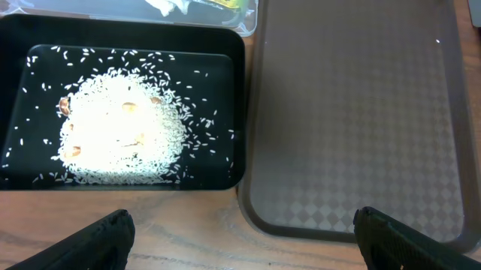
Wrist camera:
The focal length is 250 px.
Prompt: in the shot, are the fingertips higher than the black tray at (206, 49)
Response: No

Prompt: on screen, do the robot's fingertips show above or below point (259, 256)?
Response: Above

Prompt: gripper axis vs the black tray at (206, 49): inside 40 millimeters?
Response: No

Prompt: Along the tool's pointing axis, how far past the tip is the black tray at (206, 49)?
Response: 262 millimeters

